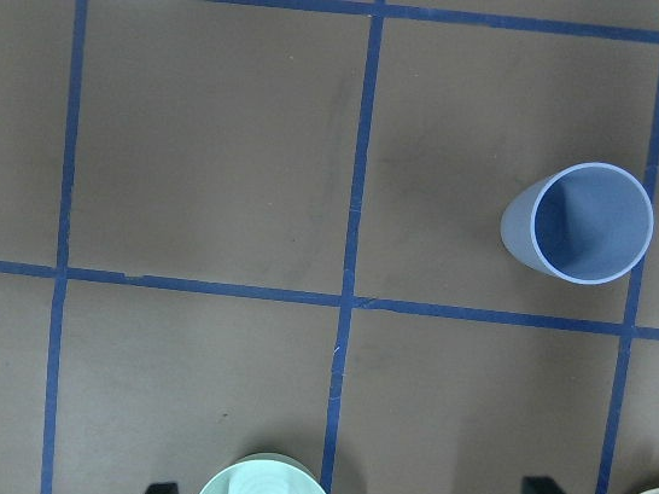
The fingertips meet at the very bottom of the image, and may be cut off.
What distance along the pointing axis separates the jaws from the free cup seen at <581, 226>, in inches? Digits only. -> 11.4
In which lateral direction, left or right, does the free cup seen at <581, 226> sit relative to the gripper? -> right
